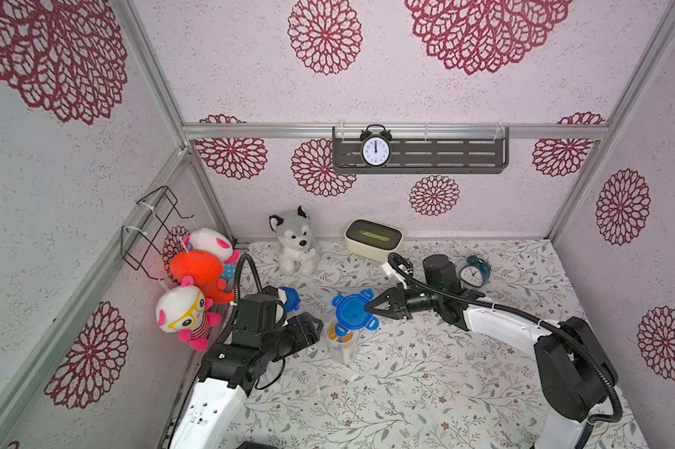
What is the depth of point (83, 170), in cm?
64.7
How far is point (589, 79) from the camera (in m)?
0.86
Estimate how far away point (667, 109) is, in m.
0.79
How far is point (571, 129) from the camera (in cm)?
95.9
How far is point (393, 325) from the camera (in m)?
1.02
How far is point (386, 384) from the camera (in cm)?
90.0
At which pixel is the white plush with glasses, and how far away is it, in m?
(183, 309), 0.812 m
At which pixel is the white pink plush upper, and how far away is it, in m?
(200, 238), 0.957 m
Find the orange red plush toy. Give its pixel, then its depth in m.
(203, 266), 0.907 m
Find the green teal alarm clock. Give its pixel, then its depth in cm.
(474, 272), 107.5 cm
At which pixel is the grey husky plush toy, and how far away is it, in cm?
(296, 234), 100.7 cm
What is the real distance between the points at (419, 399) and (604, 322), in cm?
61.8
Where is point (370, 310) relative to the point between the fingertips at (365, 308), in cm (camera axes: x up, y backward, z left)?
-0.3, 1.2, -1.2
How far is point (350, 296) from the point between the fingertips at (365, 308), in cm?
4.5
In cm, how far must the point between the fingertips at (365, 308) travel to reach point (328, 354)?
22.9
